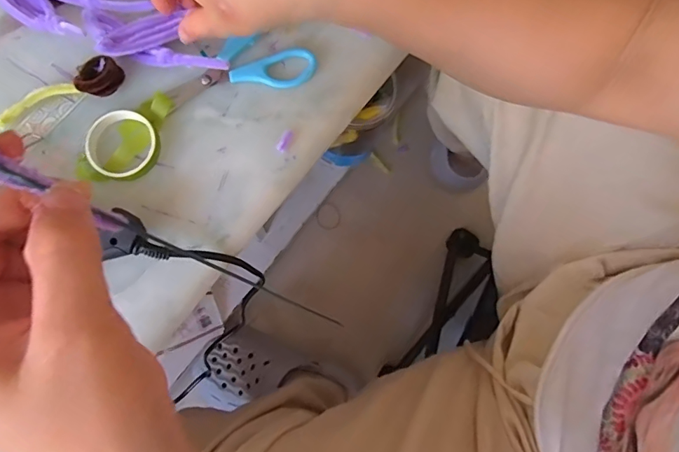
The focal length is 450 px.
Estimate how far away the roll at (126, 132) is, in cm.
32.5
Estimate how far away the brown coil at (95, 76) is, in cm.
33.1
